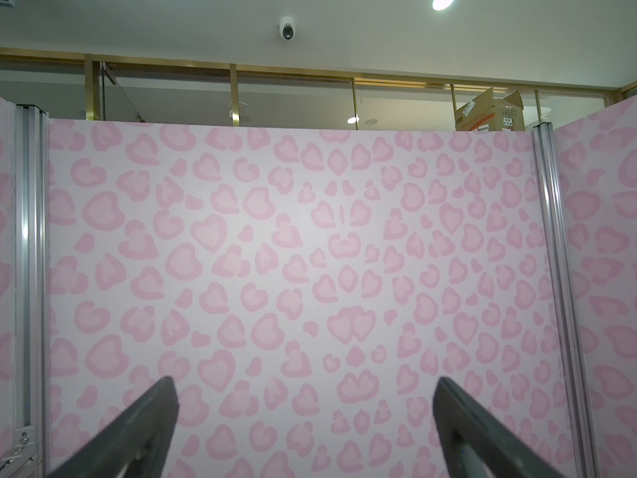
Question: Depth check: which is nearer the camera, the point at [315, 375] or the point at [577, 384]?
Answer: point at [315, 375]

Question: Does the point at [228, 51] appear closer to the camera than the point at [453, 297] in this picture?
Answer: no

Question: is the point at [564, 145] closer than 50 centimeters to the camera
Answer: no

